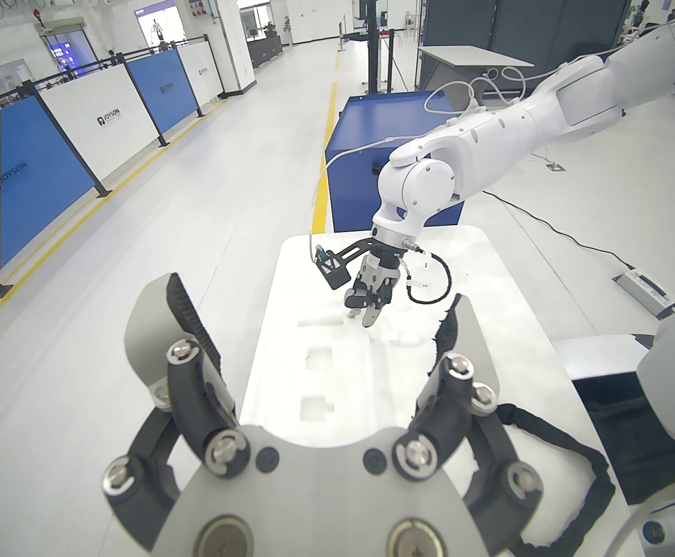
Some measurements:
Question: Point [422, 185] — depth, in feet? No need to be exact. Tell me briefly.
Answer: Point [422, 185] lies at roughly 1ft from the camera.

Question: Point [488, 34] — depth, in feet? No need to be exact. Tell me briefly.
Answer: Point [488, 34] lies at roughly 9ft from the camera.

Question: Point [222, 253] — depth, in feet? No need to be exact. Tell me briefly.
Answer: Point [222, 253] lies at roughly 6ft from the camera.

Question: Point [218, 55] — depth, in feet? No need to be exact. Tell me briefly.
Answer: Point [218, 55] lies at roughly 16ft from the camera.

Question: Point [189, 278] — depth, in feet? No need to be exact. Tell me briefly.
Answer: Point [189, 278] lies at roughly 5ft from the camera.

